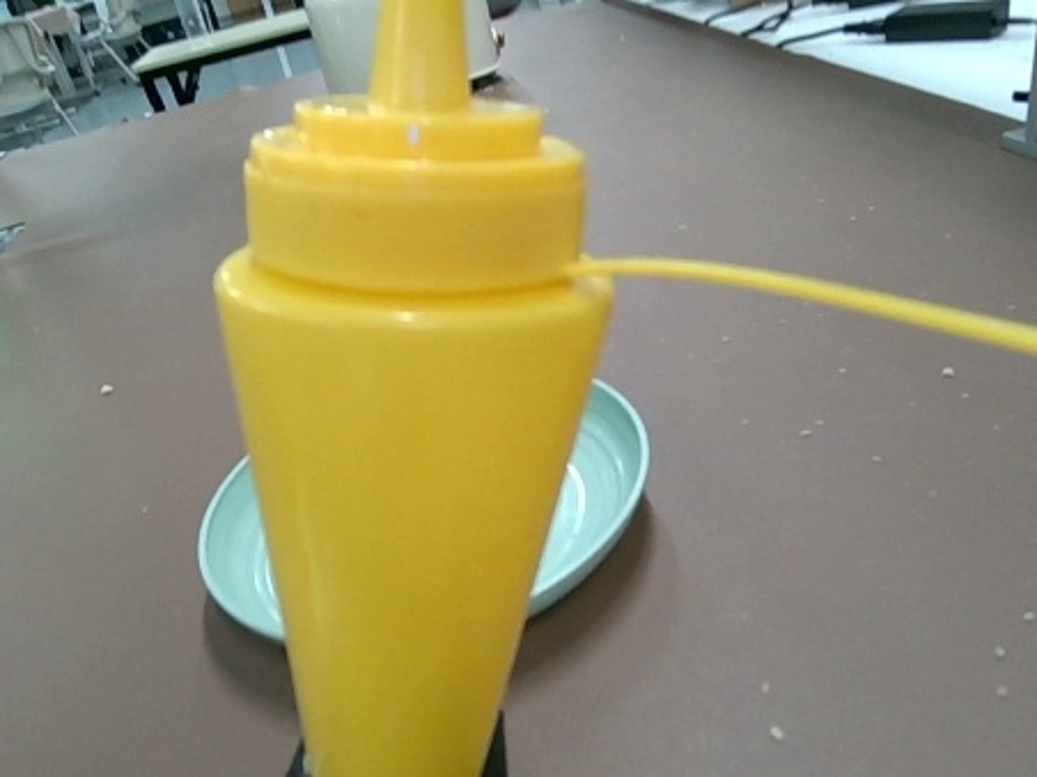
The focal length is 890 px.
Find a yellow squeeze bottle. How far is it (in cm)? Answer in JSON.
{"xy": [411, 328], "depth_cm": 7.1}
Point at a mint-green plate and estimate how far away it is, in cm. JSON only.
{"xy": [606, 477], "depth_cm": 38.6}
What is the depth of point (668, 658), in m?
0.307
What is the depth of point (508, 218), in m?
0.072
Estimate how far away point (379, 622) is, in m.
0.087
